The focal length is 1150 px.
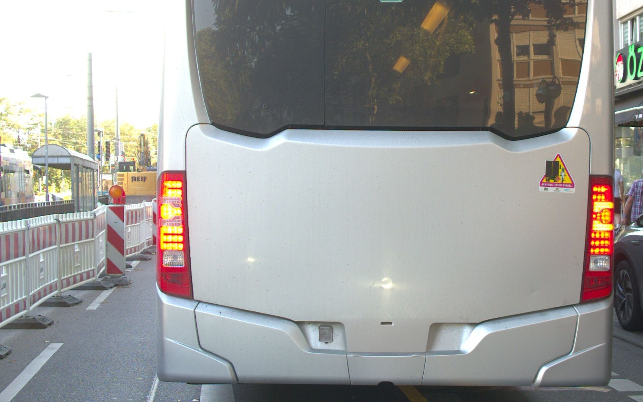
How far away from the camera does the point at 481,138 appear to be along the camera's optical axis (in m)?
6.15

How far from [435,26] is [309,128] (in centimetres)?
85

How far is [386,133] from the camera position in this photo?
6.07 metres

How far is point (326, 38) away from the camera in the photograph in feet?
19.9

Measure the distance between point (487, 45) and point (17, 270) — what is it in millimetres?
6583

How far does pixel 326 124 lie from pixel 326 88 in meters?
0.19

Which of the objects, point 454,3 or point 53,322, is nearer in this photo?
point 454,3

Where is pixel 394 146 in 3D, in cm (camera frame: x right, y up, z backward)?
(39, 27, -604)

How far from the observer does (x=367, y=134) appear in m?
6.07

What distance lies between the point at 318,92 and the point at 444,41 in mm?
716

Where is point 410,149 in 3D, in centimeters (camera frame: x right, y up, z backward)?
(48, 25, -604)

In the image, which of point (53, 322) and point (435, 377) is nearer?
point (435, 377)

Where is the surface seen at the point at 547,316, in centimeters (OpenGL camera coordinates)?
(121, -63, -608)

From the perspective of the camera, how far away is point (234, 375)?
19.9 ft

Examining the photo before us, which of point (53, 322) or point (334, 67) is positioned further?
point (53, 322)

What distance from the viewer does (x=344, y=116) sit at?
6.09m

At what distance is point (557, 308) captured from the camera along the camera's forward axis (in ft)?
20.0

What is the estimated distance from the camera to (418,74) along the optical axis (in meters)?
6.06

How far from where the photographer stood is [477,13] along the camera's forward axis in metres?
6.06

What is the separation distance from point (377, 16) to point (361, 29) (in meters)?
0.13

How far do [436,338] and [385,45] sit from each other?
1.57 m
